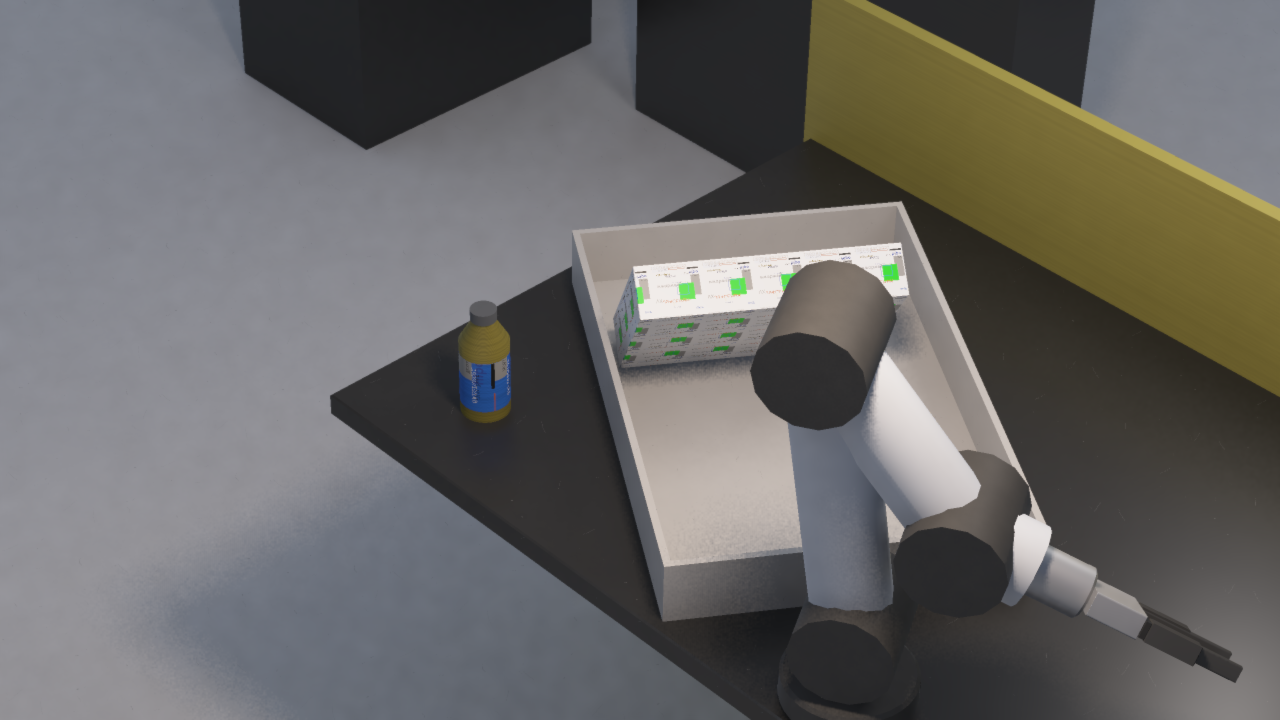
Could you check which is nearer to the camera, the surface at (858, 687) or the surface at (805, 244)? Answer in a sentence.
The closer one is the surface at (858, 687).
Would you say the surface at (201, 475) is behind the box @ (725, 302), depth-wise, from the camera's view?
yes
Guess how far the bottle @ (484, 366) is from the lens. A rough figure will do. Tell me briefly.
Estimated at 3.0 m.
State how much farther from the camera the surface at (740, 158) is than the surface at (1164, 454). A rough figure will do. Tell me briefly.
1.7 m more distance.
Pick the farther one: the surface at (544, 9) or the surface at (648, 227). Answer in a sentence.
The surface at (544, 9) sits farther back.
